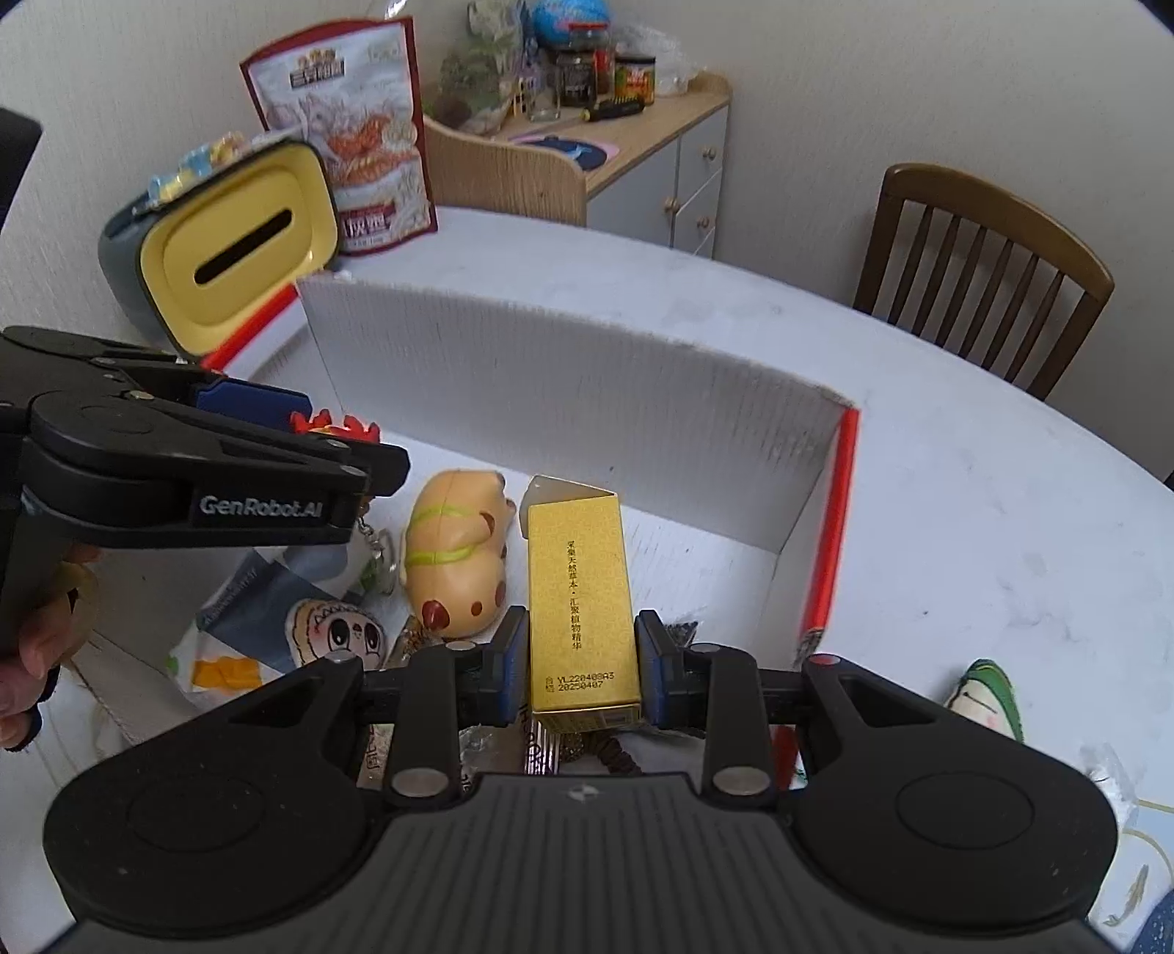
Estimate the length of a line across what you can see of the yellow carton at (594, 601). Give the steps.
Actual size ≈ 2.6 cm
Edge pixels: (529, 605), (630, 600)
Apparent size = √((630 − 529)² + (605 − 600)²) = 101 px
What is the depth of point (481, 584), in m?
0.222
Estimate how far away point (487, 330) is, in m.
0.231
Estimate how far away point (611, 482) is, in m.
0.275
